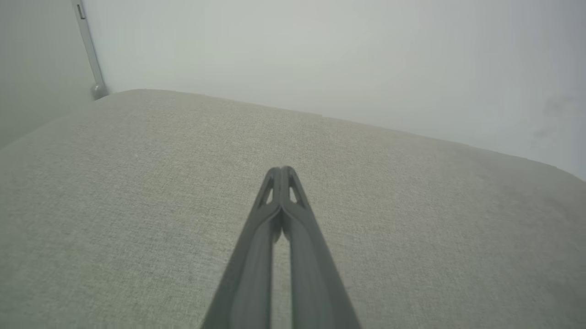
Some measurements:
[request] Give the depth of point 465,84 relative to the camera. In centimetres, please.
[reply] 61.5 centimetres from the camera.
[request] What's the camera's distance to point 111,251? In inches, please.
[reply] Estimated at 7.3 inches.
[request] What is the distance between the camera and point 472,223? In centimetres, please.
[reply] Approximately 27.5 centimetres.
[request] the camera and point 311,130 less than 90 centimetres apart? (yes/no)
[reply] Yes.
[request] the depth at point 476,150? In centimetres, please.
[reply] Close to 47.8 centimetres.
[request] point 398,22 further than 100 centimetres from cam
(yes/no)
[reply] No.
